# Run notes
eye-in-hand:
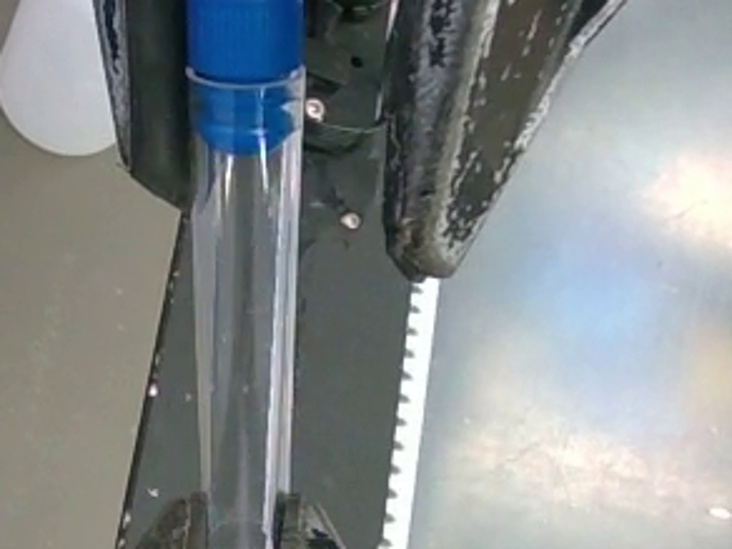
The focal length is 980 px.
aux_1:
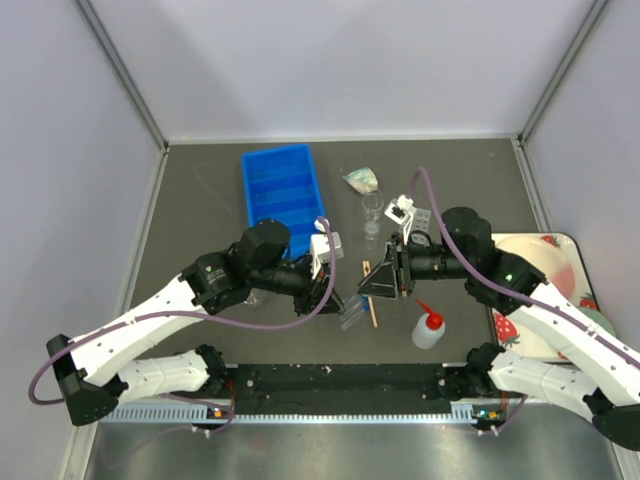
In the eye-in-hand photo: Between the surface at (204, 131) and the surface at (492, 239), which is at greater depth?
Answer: the surface at (492, 239)
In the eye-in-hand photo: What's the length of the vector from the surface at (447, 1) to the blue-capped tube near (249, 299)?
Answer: 4.9 cm
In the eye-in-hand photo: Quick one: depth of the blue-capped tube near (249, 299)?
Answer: 12.3 cm
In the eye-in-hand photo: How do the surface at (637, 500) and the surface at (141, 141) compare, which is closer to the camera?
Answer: the surface at (141, 141)
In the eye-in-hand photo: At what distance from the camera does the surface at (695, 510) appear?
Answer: 52.3 cm
